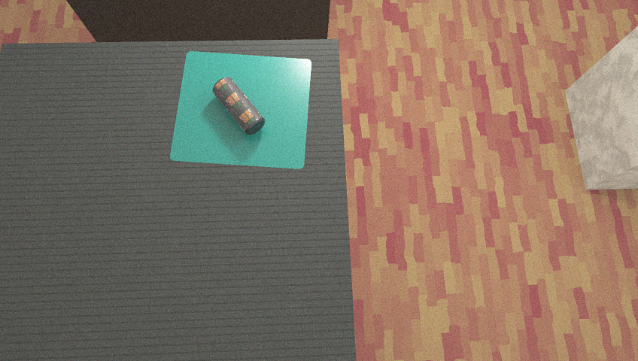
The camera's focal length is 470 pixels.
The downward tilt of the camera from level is 73 degrees.
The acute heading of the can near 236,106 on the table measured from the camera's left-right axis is 52 degrees.
